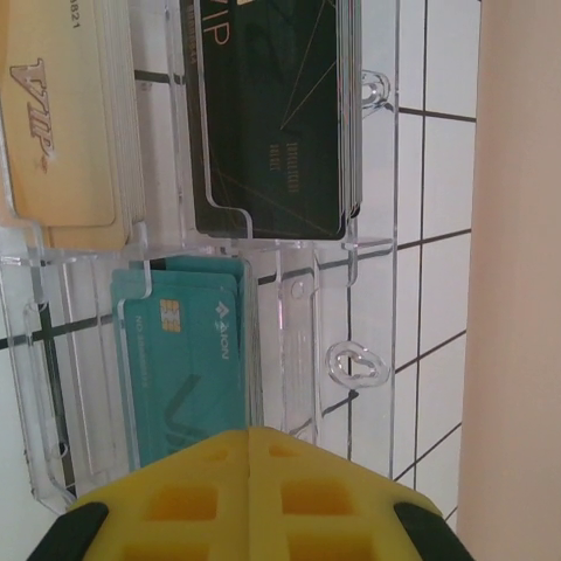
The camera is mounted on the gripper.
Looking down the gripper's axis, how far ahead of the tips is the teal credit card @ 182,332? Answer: ~2.4 inches
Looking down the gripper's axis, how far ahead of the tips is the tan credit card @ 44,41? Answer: ~3.3 inches
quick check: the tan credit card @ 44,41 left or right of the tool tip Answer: left
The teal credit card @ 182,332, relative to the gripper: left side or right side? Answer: left
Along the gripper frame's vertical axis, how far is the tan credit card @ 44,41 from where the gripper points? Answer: up 3.0 inches
